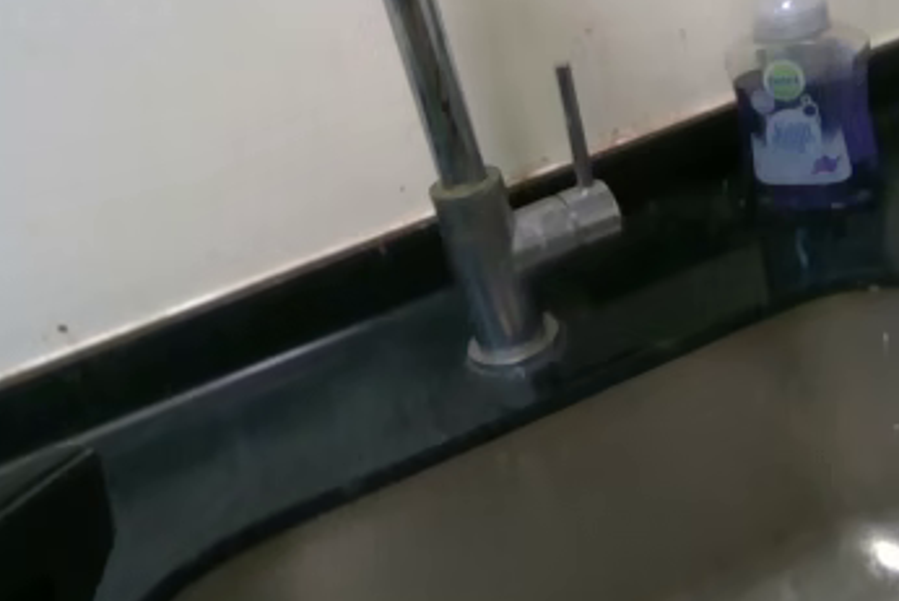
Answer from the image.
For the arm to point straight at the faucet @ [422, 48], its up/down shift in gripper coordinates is 1.7 inches down.
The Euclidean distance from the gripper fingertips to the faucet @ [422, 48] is 12.8 inches.
